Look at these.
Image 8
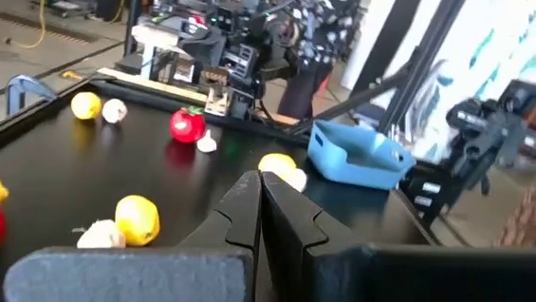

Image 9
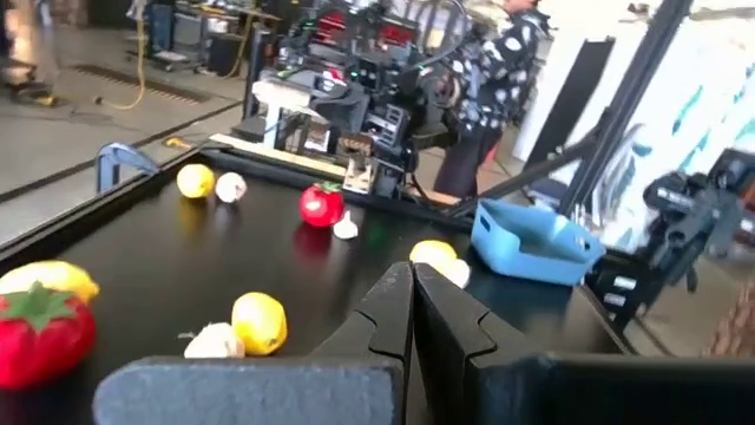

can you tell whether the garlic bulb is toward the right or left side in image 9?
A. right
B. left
B. left

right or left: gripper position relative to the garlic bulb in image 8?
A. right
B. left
A. right

